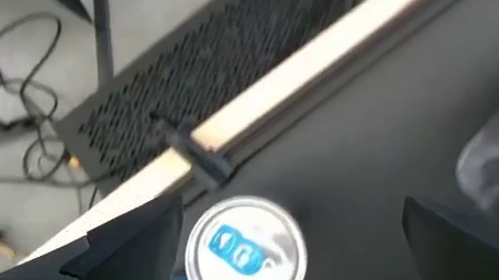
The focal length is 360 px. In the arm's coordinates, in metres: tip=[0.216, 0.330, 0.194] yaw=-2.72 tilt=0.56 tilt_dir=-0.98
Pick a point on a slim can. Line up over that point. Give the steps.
Slim can: at (243, 254)
Going straight down, the gripper lands at: (297, 215)
Error right in the picture ≈ -0.024 m
Error up in the picture ≈ -0.016 m
Picture right, in the arm's axes = (cos(yaw), sin(yaw)) = (cos(-2.72), sin(-2.72)) = (-0.912, -0.409)
Picture up, in the arm's axes = (-sin(yaw), cos(yaw)) = (0.409, -0.912)
Move = error right · picture right + error up · picture up = -0.024 · (-0.912, -0.409) + (-0.016) · (0.409, -0.912) = (0.015, 0.024) m
New position = tip + move = (0.216, 0.330) + (0.015, 0.024) = (0.231, 0.354) m
Distance to move = √(0.015² + 0.024²) = 0.028 m
Lined up before moving (within 0.02 m)? 0.028 ≥ 0.02, so no
